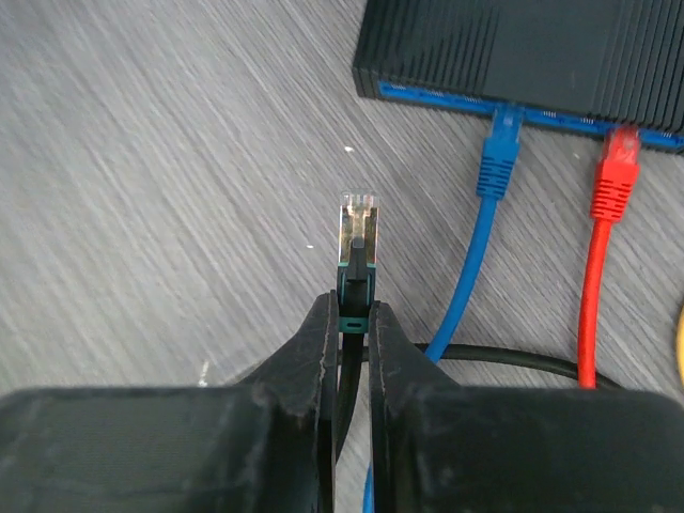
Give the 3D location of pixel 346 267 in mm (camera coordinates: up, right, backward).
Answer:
(-3, 1, -132)

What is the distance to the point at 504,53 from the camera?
16.5cm

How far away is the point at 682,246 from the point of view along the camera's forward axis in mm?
176

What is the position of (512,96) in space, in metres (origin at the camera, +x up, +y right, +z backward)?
(0.058, 0.062, -0.164)

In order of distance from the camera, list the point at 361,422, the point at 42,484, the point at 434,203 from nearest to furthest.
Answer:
the point at 42,484 → the point at 361,422 → the point at 434,203

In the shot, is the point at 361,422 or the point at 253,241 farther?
the point at 253,241

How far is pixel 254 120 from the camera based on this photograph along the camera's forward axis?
210 millimetres

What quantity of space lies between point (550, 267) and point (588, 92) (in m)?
0.068

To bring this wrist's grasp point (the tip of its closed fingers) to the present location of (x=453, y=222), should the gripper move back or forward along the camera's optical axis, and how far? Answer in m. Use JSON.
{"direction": "forward", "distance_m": 0.043}

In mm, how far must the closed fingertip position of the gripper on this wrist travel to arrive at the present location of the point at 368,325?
28

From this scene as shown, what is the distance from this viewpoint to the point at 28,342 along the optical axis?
0.228m

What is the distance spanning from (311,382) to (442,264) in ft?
0.402

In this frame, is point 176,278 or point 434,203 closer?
point 434,203

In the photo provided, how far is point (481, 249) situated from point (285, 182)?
0.089m

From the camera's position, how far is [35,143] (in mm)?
230

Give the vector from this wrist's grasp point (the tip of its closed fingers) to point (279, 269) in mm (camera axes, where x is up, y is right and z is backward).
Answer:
(11, -32, -57)

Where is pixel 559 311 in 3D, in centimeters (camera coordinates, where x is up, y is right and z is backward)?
(-2.2, 8.9, -18.4)

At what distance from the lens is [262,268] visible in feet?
0.681

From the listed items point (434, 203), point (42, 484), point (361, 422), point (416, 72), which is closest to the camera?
point (42, 484)

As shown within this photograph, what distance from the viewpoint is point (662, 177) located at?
178mm

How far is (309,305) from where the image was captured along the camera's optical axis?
203mm

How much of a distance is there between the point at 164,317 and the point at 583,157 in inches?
7.69

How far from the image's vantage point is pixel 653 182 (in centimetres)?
17.9

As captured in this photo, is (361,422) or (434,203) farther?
(434,203)

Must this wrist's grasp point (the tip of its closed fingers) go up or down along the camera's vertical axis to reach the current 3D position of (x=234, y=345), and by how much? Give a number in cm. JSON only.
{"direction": "down", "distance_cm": 2.3}

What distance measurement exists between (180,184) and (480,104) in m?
0.136

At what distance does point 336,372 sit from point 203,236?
0.470 ft
